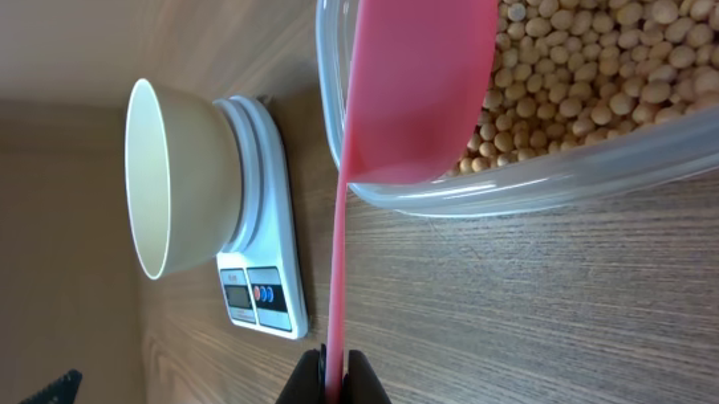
How much distance separates the camera from pixel x=157, y=252, in inches?

15.4 inches

Of pixel x=433, y=248 and pixel x=567, y=93, which sits deeper in the scene?

pixel x=433, y=248

Let me know the depth of pixel x=633, y=317. Answer in inches.

6.3 inches

How much farther from the viewer is pixel x=7, y=9 than pixel x=663, y=276, in inches?

18.5 inches

what depth is pixel x=459, y=281 at
Answer in inches.

8.8 inches

What is the true 3D distance from pixel x=633, y=317 to pixel x=7, y=9, in inches?

33.5 inches

